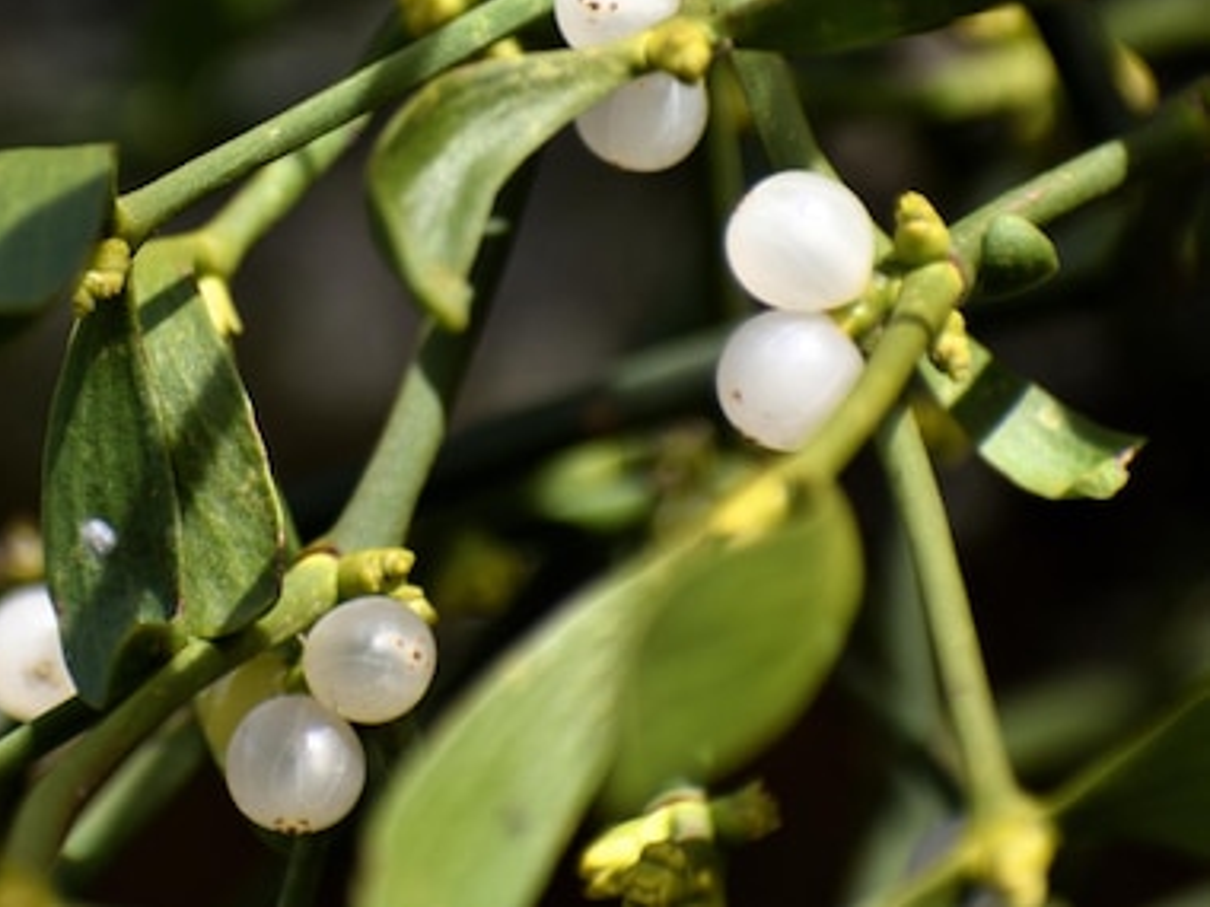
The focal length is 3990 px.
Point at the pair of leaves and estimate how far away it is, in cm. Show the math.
Pixel: (154, 475)
Edges: (100, 701), (160, 240)
Size in pixels = √((160 − 100)² + (701 − 240)²) = 465 px
Real size ≈ 2.7 cm
Depth = focal length × real size / size in pixels = 3990 × 2.7 / 465 = 23.2 cm
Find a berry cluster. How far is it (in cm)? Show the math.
Pixel: (797, 294)
Edges: (775, 450), (810, 173)
Size in pixels = √((810 − 775)² + (450 − 173)²) = 279 px
Real size ≈ 1.6 cm
Depth = focal length × real size / size in pixels = 3990 × 1.6 / 279 = 22.9 cm
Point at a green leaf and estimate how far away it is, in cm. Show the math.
Pixel: (106, 504)
Edges: (103, 303), (106, 698)
Size in pixels = √((106 − 103)² + (698 − 303)²) = 395 px
Real size ≈ 2.3 cm
Depth = focal length × real size / size in pixels = 3990 × 2.3 / 395 = 23.2 cm
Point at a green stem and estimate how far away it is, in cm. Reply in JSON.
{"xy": [335, 106], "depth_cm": 23.0}
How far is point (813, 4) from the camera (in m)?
0.224
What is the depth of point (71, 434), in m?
0.232
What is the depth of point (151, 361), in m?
0.236
